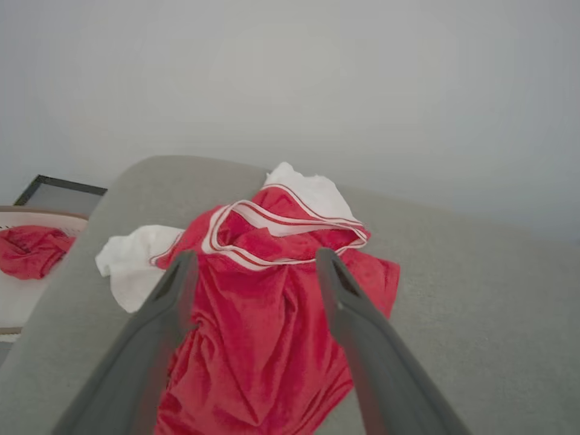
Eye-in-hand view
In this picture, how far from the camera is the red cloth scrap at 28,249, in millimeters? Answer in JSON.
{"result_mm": 520}
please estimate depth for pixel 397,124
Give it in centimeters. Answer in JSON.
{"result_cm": 52.7}
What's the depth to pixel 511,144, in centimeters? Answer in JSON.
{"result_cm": 55.4}
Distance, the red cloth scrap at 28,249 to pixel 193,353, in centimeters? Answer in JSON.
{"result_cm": 52.9}
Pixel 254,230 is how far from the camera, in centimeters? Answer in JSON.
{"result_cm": 28.8}
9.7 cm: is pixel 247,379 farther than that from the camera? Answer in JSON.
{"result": true}
